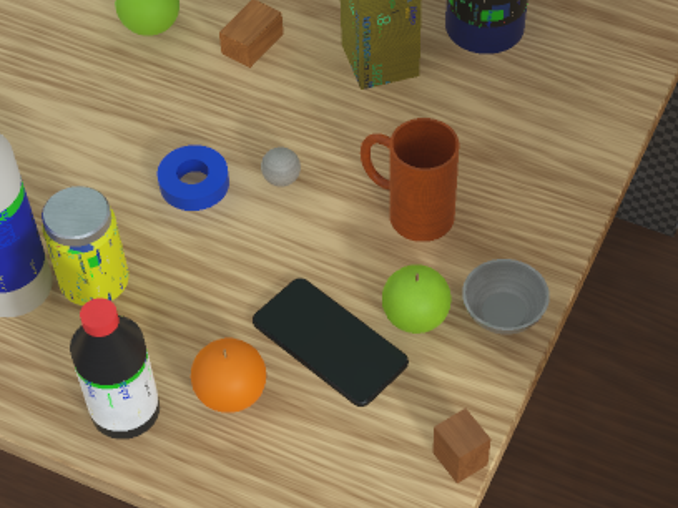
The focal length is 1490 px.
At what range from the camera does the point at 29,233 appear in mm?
1373

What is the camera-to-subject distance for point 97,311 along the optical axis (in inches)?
49.15

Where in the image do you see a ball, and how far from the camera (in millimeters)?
(280,166), 1494 millimeters

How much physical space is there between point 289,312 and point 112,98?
34.1 centimetres

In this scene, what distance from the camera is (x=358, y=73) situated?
5.225ft

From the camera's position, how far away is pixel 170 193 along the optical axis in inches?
58.96

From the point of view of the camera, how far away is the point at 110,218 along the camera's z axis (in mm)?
1375

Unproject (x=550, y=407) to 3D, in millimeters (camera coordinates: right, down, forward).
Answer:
(296, 215, 2068)

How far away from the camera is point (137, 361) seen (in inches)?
50.24

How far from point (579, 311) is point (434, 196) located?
0.796m

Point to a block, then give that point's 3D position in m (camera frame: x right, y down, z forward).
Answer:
(461, 445), at (0.106, 0.166, 1.287)

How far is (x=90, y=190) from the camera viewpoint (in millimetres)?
1385

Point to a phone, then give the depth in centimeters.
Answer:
[331,342], 140.1 centimeters

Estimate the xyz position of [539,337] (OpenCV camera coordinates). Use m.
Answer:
(0.190, 0.079, 1.408)

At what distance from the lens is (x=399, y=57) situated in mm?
1577

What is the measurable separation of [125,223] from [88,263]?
12.7cm
